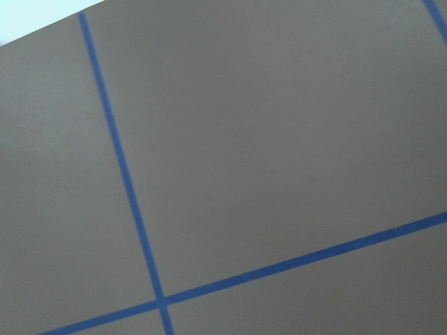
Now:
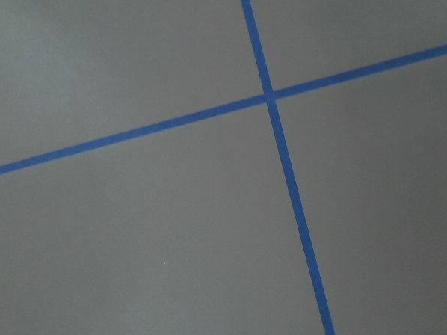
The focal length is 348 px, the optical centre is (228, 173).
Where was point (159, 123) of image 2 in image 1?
[65, 328]
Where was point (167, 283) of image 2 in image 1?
out of view
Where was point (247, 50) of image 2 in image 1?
[140, 257]
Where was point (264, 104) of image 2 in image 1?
[157, 309]
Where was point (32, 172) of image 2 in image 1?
out of view
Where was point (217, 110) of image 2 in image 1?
[116, 315]
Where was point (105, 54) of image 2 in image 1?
[19, 262]
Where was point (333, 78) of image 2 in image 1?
[216, 285]
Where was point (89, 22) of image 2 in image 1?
[6, 231]
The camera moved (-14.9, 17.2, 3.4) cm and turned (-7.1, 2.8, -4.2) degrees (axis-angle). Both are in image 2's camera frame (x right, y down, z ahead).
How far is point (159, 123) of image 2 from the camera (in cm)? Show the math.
Same point in image 1: (65, 328)
Lens distortion: small
Corrected for the turn = (65, 328) rotated by (7.1, -2.8, 4.2) degrees = (42, 269)
Parallax in y = 269 - 123 = 146 px
Pixels from centre = 269 - 173 = 96 px
Depth = (focal length * move down - pixels from centre * move ahead) / parallax = (348 * 17.2 - 96 * 3.4) / 146 = (5985.6 - 326.4) / 146 = 5659.2 / 146 = 38.8 cm
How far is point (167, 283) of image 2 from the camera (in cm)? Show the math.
Same point in image 1: out of view, so can't triangulate
Depth by eye ≈ 38.0 cm
